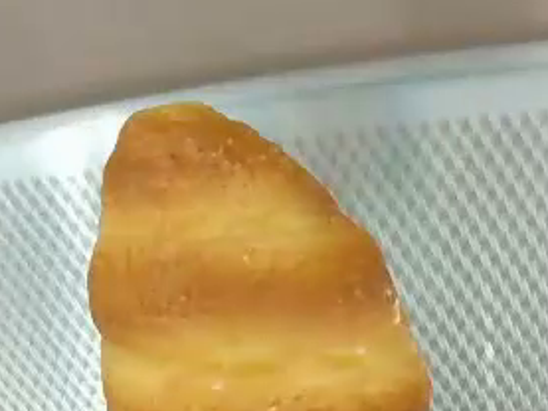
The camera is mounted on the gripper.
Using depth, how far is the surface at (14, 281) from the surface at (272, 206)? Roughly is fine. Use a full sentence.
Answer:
Taking depth into account, the surface at (14, 281) and the surface at (272, 206) are 24 cm apart.
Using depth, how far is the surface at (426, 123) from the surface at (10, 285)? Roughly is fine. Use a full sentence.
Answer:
Taking depth into account, the surface at (426, 123) and the surface at (10, 285) are 19 cm apart.
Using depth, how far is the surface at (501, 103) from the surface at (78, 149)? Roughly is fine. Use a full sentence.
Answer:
Taking depth into account, the surface at (501, 103) and the surface at (78, 149) are 17 cm apart.
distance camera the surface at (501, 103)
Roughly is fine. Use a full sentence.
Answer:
The distance from the camera to the surface at (501, 103) is 27 cm.
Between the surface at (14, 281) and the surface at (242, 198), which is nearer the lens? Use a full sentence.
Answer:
Of the two, the surface at (242, 198) and the surface at (14, 281), the one nearest the camera is the surface at (242, 198).
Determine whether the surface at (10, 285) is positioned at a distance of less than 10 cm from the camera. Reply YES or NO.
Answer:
NO
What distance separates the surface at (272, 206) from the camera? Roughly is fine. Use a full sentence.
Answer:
The range from the camera to the surface at (272, 206) is 10 cm.
